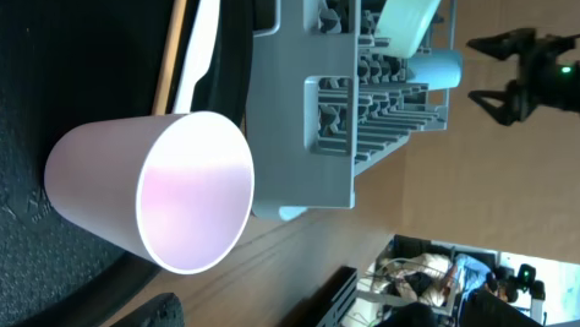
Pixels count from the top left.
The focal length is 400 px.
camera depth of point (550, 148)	750mm
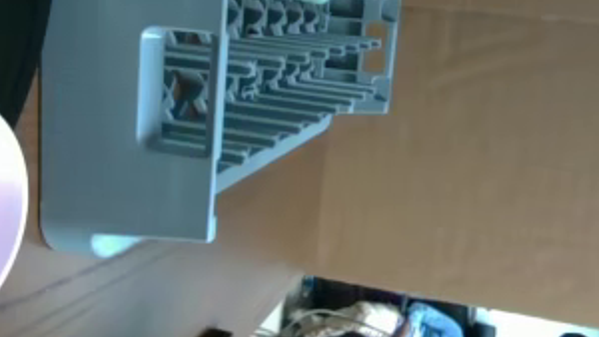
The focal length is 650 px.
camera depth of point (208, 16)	313mm
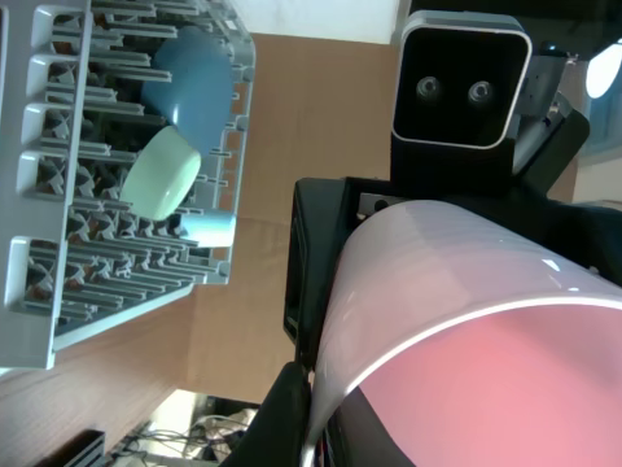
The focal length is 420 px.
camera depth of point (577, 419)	107mm
